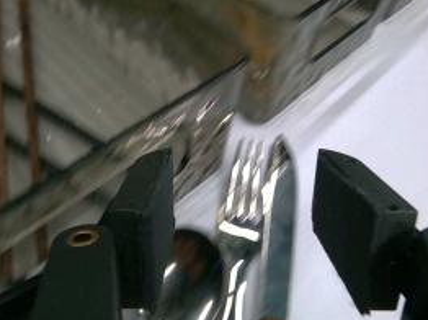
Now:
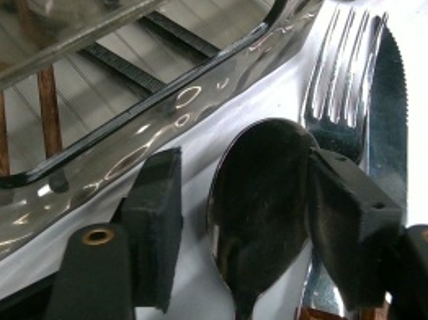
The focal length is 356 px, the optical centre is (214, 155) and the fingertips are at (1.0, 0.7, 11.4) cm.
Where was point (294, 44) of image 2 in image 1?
[215, 163]
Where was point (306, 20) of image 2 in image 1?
[222, 141]
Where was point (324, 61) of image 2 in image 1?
[235, 179]
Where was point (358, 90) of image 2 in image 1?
[260, 198]
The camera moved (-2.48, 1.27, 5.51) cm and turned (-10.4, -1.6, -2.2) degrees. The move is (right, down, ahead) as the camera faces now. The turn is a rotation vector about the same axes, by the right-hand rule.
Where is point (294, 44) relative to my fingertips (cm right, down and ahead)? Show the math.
In image 1: (215, 163)
Lens distortion: small
Without the rotation = (215, 163) rotated by (10.4, 1.6, 2.2) degrees = (226, 98)
Disparity in x = 226 - 294 = -68 px
Pixels from centre = 226 - 214 = 12 px
Depth = (focal length * move right - pixels from centre * move ahead) / disparity = (356 * (-2.48) - 12 * 5.51) / (-68) = (-882.88 - 66.12) / (-68) = -949 / (-68) = 14.0 cm
Right of the camera = (x - centre x) * depth / focal length = (294 - 214) * 14.0 / 356 = 3.1 cm
Down from the camera = (y - centre y) * depth / focal length = (44 - 155) * 14.0 / 356 = -4.4 cm
From the fingertips = (right, down, depth) - fingertips = (3.1, -4.4, 14.0) - (1.0, 0.7, 11.4) = (2.1, -5.1, 2.6) cm
Between the fingers? no
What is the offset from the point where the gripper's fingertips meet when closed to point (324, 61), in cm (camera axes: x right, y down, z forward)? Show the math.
In image 1: (235, 179)
Lens distortion: small
Without the rotation = (235, 179) rotated by (10.4, 1.6, 2.2) degrees = (245, 115)
Disparity in x = 245 - 324 = -79 px
Pixels from centre = 245 - 214 = 31 px
Depth = (focal length * move right - pixels from centre * move ahead) / disparity = (356 * (-2.48) - 31 * 5.51) / (-79) = (-882.88 - 170.81) / (-79) = -1053.69 / (-79) = 13.3 cm
Right of the camera = (x - centre x) * depth / focal length = (324 - 214) * 13.3 / 356 = 4.1 cm
Down from the camera = (y - centre y) * depth / focal length = (61 - 155) * 13.3 / 356 = -3.5 cm
From the fingertips = (right, down, depth) - fingertips = (4.1, -3.5, 13.3) - (1.0, 0.7, 11.4) = (3.1, -4.2, 1.9) cm
Between the fingers? no
